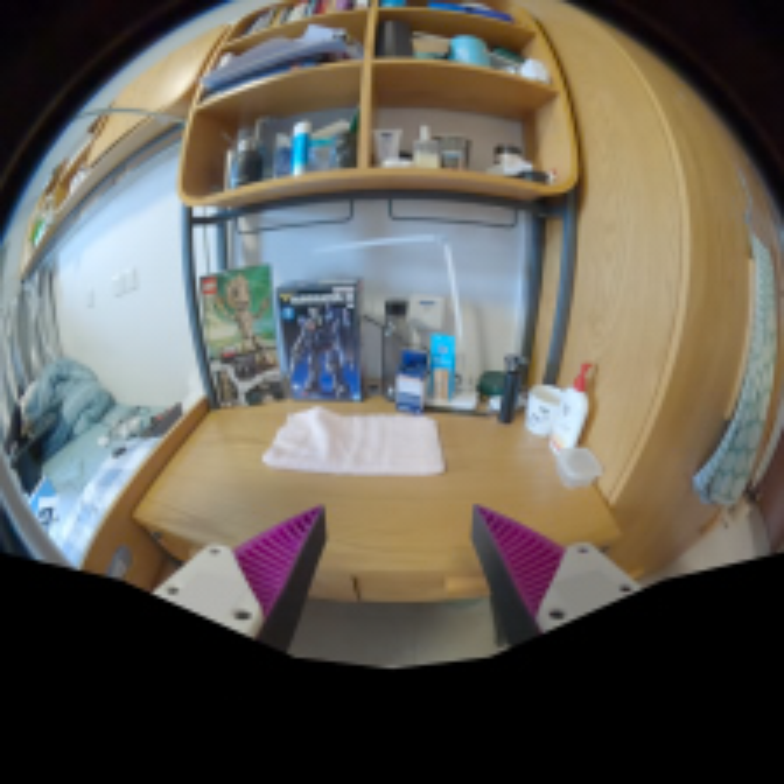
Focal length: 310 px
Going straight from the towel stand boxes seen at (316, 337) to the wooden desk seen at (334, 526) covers 17.3 in.
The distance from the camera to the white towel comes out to 24.6 in.
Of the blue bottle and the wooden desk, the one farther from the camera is the blue bottle.
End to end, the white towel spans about 13.6 in.
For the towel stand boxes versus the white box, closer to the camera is the white box.
